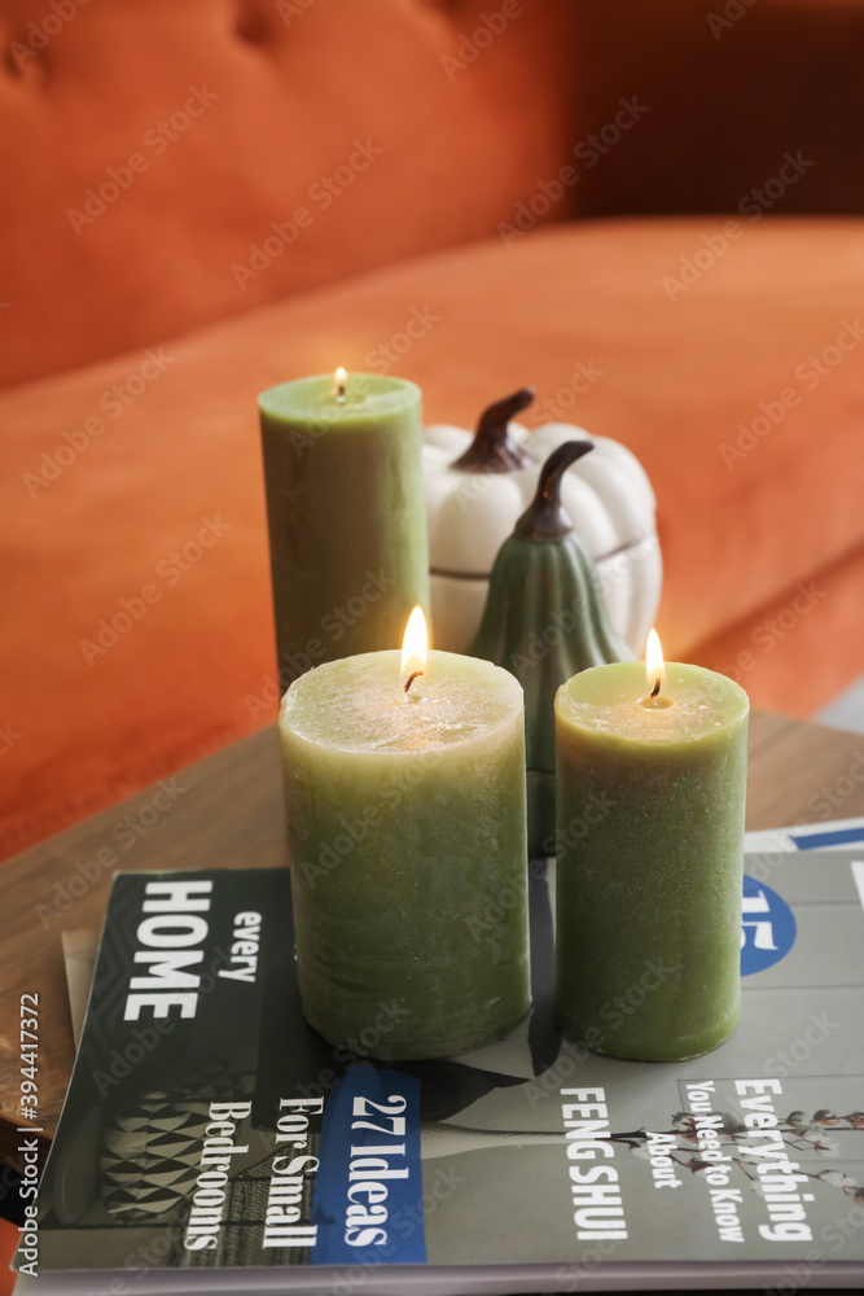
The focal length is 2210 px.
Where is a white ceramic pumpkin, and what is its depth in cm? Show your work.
Pixel: (507, 490)
Opposite edges: (426, 490), (657, 547)
Size in pixels = √((657 - 426)² + (547 - 490)²) = 238 px
Actual size ≈ 8.8 cm
Distance = focal length × actual size / size in pixels = 2210 × 8.8 / 238 = 81.7 cm
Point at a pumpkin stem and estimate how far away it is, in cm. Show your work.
Pixel: (549, 495)
Opposite edges: (534, 539), (573, 441)
Size in pixels = √((573 - 534)² + (539 - 441)²) = 105 px
Actual size ≈ 3.4 cm
Distance = focal length × actual size / size in pixels = 2210 × 3.4 / 105 = 71.6 cm
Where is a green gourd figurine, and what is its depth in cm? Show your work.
Pixel: (547, 624)
Opposite edges: (539, 853), (562, 445)
Size in pixels = √((562 - 539)² + (853 - 445)²) = 409 px
Actual size ≈ 13.3 cm
Distance = focal length × actual size / size in pixels = 2210 × 13.3 / 409 = 71.9 cm
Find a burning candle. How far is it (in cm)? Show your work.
Pixel: (408, 849)
Opposite edges: (412, 616), (416, 1055)
Size in pixels = √((416 - 412)² + (1055 - 616)²) = 439 px
Actual size ≈ 12.3 cm
Distance = focal length × actual size / size in pixels = 2210 × 12.3 / 439 = 61.9 cm
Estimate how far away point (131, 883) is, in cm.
72.4
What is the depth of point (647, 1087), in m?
0.618
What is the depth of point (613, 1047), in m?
0.631
